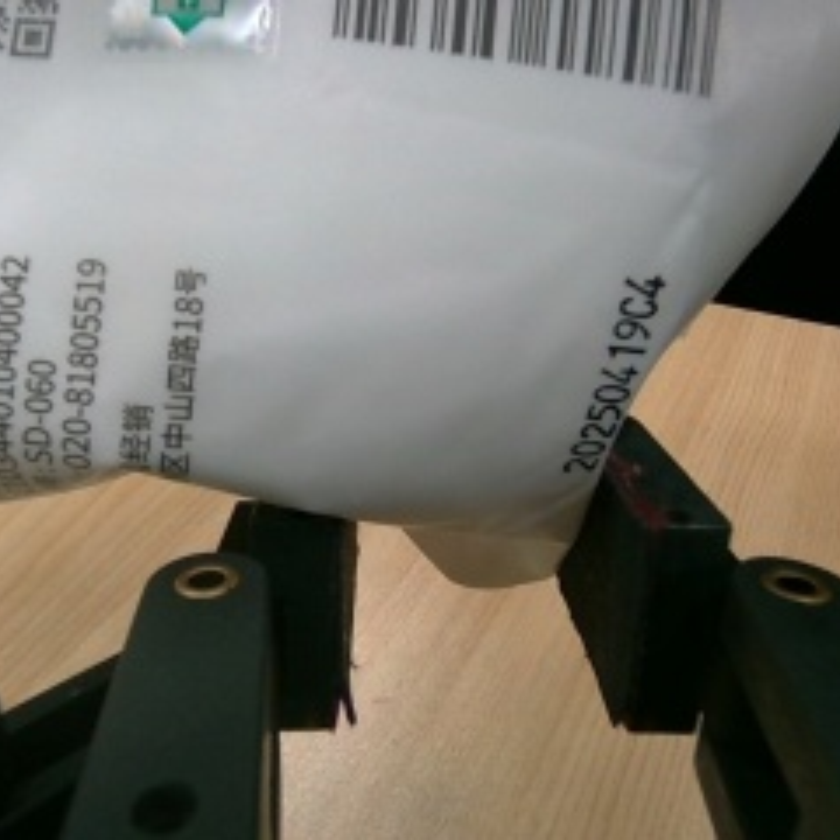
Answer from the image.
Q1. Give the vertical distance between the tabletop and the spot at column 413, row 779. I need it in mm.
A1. about 0 millimeters

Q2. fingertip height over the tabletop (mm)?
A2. about 84 millimeters

